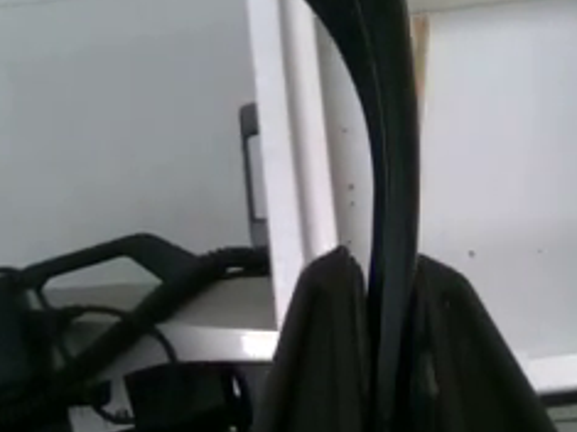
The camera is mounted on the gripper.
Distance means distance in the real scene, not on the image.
Please give distance of the spot at pixel (x=489, y=182) from the spot at pixel (x=224, y=290). Answer in a sentence. Answer: The spot at pixel (x=224, y=290) lies at a distance from the spot at pixel (x=489, y=182) of about 28.4 cm.
Find out if the spot at pixel (x=489, y=182) is farther than 30 cm from the camera Answer: Yep.
How far into the scene is the spot at pixel (x=69, y=173), counting from the camera? Answer in a sentence. Answer: The distance between the lens and the spot at pixel (x=69, y=173) is 103.5 cm.
